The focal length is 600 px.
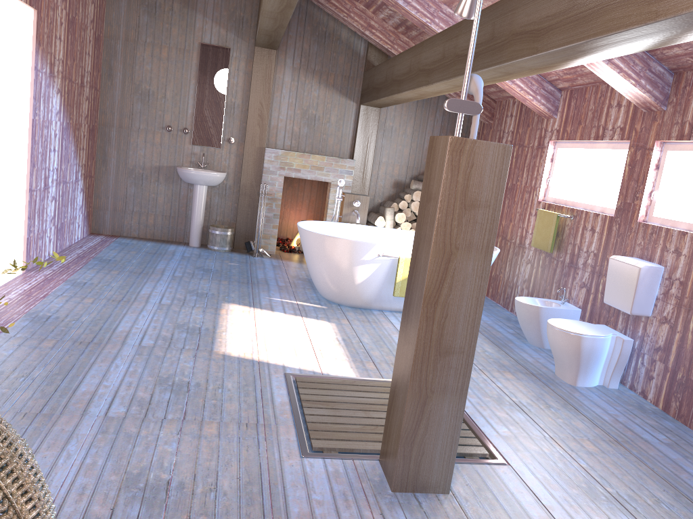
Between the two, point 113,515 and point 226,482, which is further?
point 226,482

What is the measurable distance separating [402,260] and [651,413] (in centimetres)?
221

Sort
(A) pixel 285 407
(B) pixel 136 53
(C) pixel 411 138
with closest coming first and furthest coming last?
(A) pixel 285 407
(B) pixel 136 53
(C) pixel 411 138

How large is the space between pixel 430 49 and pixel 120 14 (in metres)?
4.02

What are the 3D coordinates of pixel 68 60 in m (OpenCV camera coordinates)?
(-2.65, -1.90, 5.73)

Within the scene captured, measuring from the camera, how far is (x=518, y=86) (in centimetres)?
556

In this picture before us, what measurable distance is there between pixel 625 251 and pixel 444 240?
8.91 feet

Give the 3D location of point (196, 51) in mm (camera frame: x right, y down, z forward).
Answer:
(-1779, -2477, 7121)

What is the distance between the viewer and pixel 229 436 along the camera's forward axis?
9.17ft

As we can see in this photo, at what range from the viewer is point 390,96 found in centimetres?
605

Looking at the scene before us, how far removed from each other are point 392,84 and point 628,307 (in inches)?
124

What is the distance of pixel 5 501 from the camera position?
48.9 inches

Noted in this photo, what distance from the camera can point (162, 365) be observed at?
3.52 meters

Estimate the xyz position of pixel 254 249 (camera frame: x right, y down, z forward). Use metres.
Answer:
(-1.14, -0.12, 7.49)

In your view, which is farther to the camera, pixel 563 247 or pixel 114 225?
pixel 114 225

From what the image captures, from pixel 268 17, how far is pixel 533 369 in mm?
3775

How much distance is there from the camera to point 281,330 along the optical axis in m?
4.49

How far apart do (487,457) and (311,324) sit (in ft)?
6.89

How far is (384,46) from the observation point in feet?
22.3

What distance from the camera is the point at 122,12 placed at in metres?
6.90

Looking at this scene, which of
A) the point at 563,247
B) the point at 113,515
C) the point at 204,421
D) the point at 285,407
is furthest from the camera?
the point at 563,247

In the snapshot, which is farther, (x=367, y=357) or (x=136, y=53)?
(x=136, y=53)

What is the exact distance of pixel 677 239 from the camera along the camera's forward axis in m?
3.95
